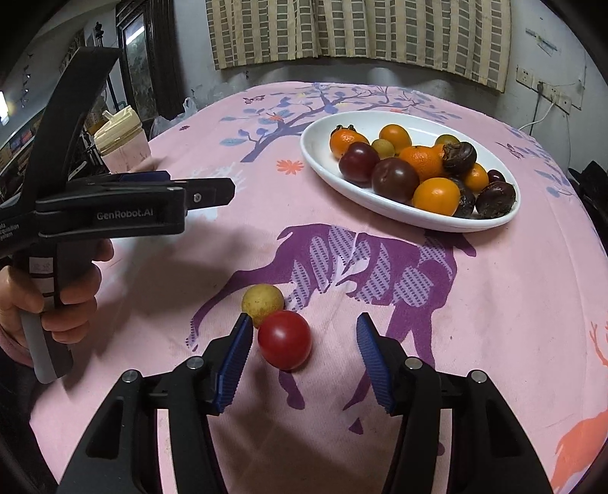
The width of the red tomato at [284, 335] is 2.7cm.
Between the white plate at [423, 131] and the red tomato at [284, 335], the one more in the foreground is the red tomato.
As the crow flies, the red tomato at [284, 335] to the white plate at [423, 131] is 33.7cm.
